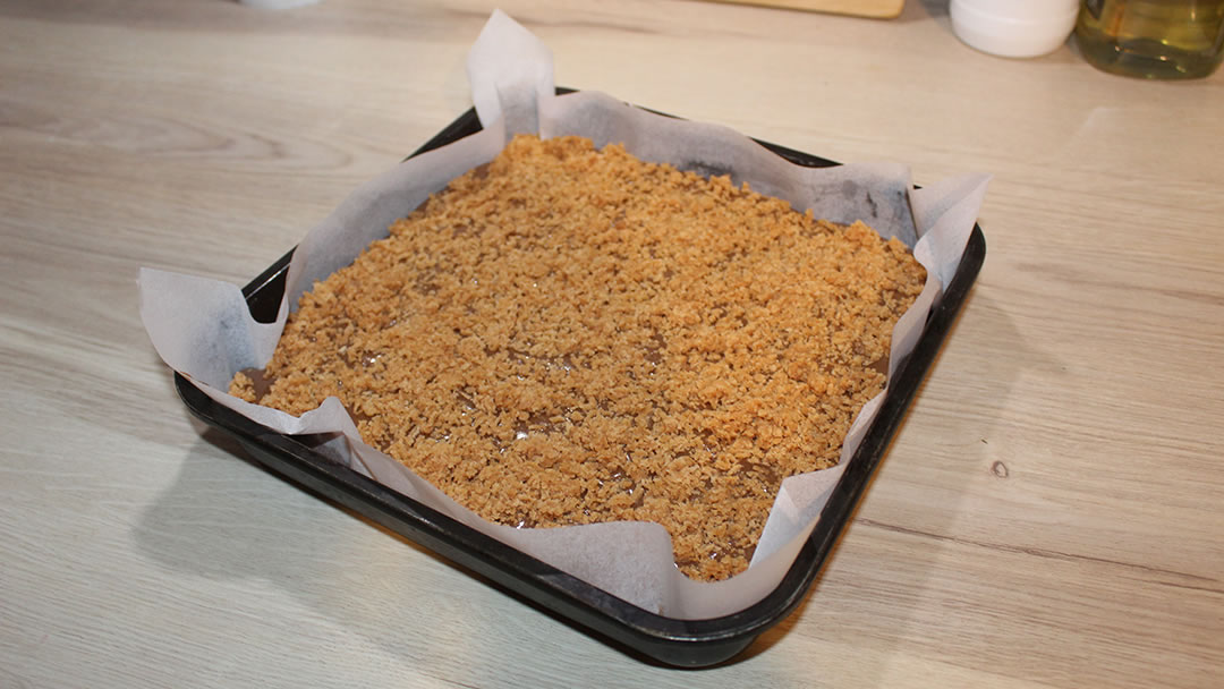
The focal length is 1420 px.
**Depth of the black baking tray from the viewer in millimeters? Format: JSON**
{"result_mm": 507}

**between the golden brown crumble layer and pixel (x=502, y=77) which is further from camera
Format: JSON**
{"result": "pixel (x=502, y=77)"}

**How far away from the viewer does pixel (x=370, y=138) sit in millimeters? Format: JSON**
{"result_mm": 796}

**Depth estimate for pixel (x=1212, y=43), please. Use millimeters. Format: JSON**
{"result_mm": 797}

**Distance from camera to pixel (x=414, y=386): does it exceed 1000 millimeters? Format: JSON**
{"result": false}

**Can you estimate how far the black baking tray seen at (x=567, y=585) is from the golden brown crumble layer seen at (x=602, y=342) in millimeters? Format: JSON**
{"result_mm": 137}

